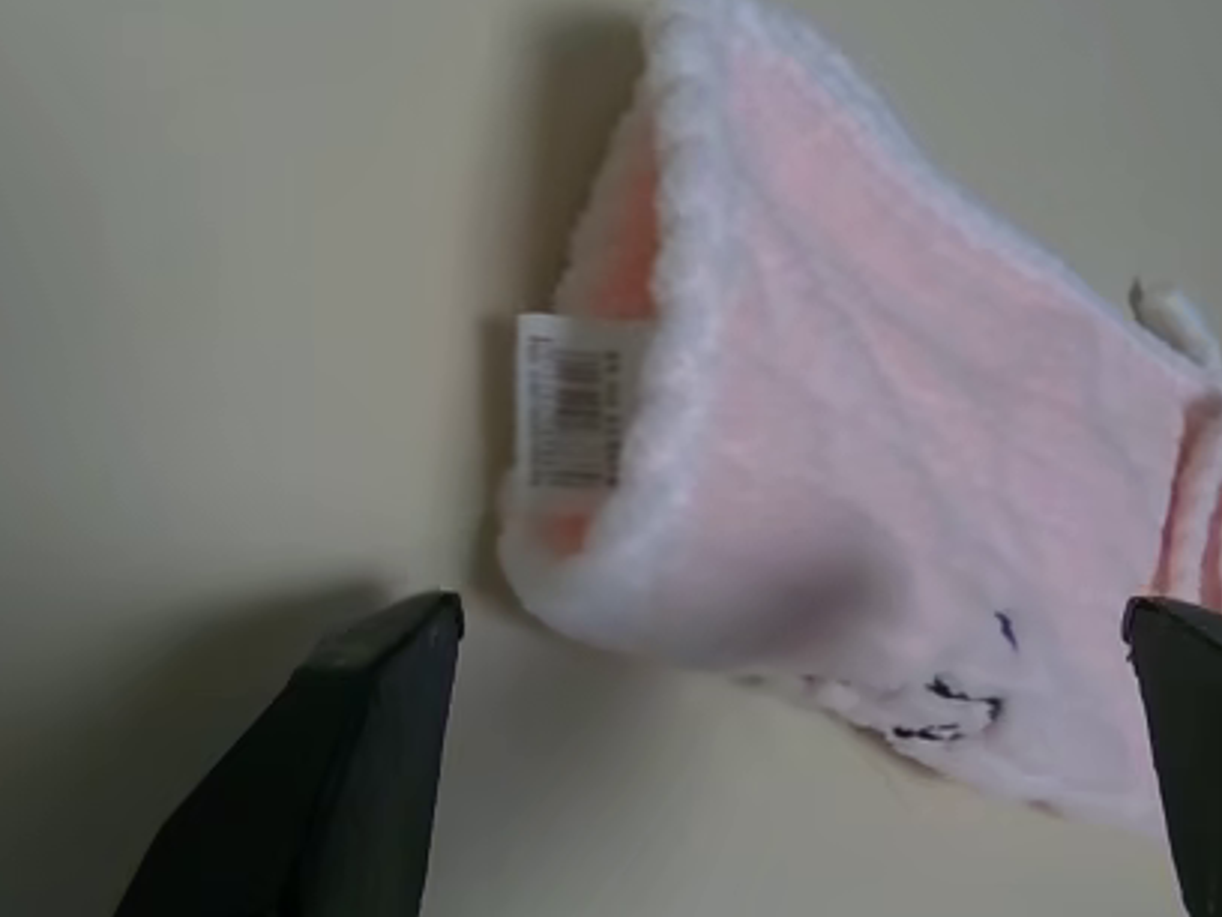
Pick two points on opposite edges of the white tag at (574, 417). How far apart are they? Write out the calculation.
True size ≈ 2.3 cm
Edge pixels: (565, 508), (584, 320)
Size in pixels = √((584 − 565)² + (508 − 320)²) = 189 px
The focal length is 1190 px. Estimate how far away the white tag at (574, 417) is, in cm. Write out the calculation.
Depth = focal length × true size ÷ size in pixels = 1190 × 2.3 ÷ 189 = 14.5 cm
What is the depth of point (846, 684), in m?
0.172
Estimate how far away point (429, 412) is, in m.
0.148
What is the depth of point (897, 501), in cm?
16.1
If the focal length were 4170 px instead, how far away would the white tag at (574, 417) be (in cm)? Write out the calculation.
Depth = focal length × true size ÷ size in pixels = 4170 × 2.3 ÷ 189 = 50.7 cm
